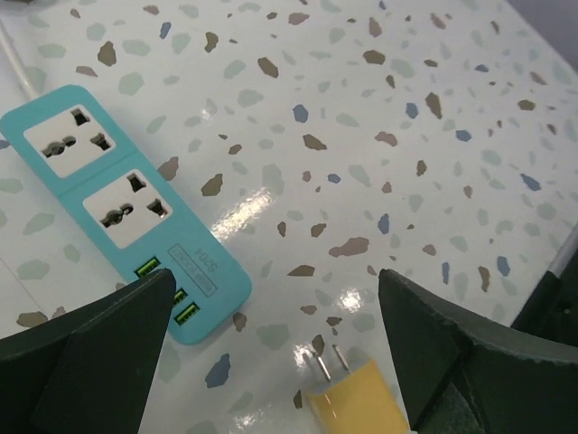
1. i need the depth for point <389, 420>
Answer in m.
approximately 0.190 m
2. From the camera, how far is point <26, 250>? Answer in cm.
approximately 19.4 cm
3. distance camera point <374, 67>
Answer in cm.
approximately 30.2 cm
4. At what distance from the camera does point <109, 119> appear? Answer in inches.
approximately 7.8 in
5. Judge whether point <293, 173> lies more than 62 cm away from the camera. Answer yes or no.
no
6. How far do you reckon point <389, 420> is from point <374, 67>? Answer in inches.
approximately 10.5 in
